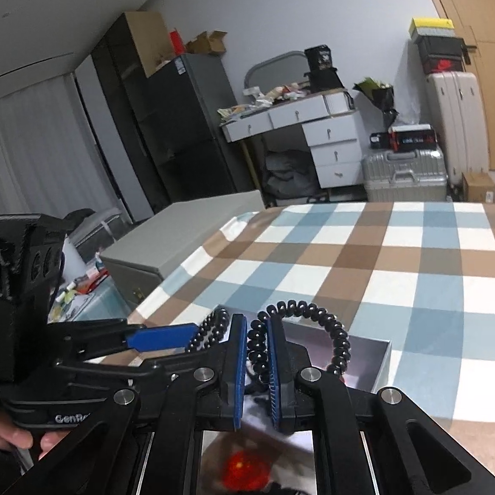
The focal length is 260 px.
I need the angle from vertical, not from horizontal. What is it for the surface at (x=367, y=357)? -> 5 degrees.
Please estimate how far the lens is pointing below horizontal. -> 26 degrees.
